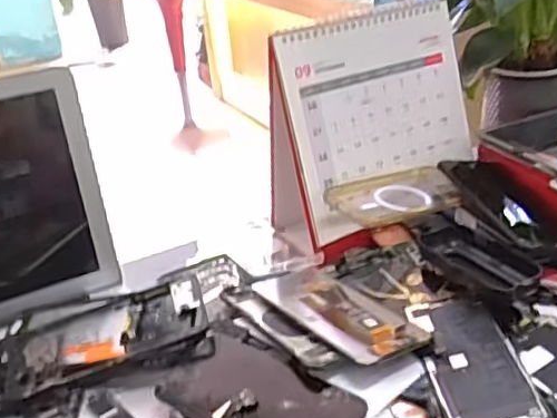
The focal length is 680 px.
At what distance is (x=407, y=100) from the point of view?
680 millimetres

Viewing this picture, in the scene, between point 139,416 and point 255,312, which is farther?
point 255,312

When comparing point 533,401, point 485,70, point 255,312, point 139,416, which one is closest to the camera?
point 533,401

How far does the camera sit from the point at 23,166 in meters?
1.019

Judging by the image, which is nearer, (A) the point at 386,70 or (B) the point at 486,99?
(A) the point at 386,70

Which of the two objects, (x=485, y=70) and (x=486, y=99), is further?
(x=486, y=99)

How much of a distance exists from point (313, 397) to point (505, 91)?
0.509 m

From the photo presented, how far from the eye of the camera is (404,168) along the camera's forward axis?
68.9 centimetres

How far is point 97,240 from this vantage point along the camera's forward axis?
640 millimetres

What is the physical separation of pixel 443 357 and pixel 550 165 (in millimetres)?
238

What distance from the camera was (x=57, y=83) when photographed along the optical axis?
0.578 meters

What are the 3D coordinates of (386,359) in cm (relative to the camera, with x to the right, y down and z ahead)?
(7.9, 11.0, 49.4)

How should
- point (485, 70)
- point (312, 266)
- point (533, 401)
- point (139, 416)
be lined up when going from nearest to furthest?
point (533, 401) → point (139, 416) → point (312, 266) → point (485, 70)

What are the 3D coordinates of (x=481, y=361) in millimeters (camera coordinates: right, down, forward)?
(148, 111, 487)

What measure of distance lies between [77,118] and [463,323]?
364 millimetres

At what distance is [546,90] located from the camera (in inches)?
31.25

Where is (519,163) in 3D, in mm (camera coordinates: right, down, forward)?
(233, -44, 640)

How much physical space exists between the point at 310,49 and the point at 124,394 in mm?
335

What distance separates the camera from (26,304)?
0.638m

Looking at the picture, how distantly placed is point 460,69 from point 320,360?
38.9 cm

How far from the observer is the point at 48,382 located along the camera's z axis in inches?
20.69

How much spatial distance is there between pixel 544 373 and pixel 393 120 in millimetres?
296

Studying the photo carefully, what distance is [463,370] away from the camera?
48.4 centimetres
